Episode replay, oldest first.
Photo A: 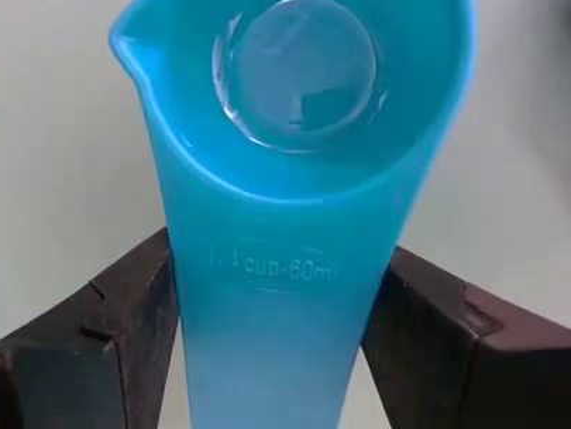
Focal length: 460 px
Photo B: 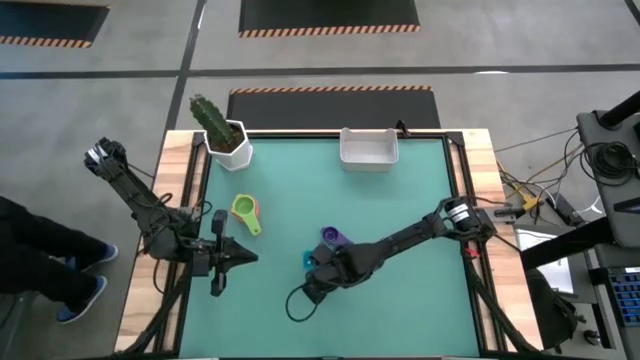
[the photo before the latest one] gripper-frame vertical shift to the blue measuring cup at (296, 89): Up: 4 cm.
